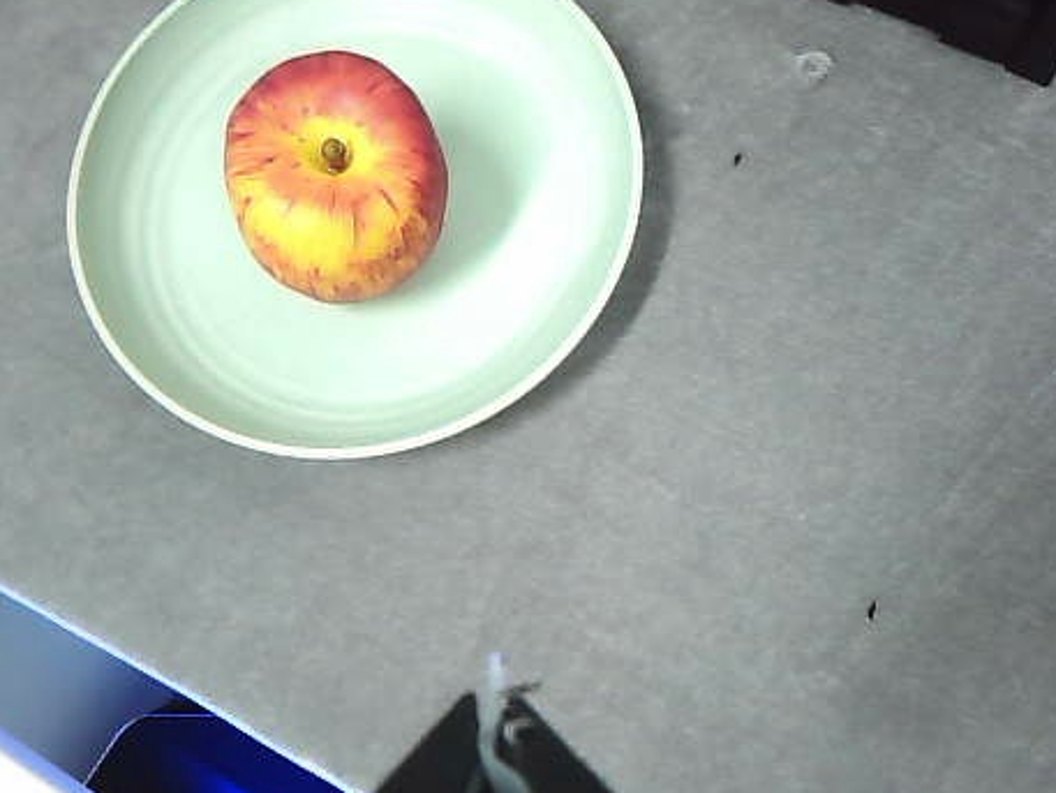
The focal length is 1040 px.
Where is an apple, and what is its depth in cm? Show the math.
Pixel: (333, 162)
Edges: (234, 210), (438, 142)
Size in the image = sqrt((438 - 234)^2 + (210 - 142)^2) = 215 px
Actual size: about 6.5 cm
Depth = focal length * actual size / size in the image = 1040 * 6.5 / 215 = 31.4 cm
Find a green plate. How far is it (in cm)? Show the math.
Pixel: (278, 371)
Edges: (68, 212), (636, 212)
Size in the image = 636 - 68 = 568 px
Actual size: about 19.7 cm
Depth = focal length * actual size / size in the image = 1040 * 19.7 / 568 = 36.1 cm
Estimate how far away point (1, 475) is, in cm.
37.3
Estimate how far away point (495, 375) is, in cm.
35.4
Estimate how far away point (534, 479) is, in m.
0.354
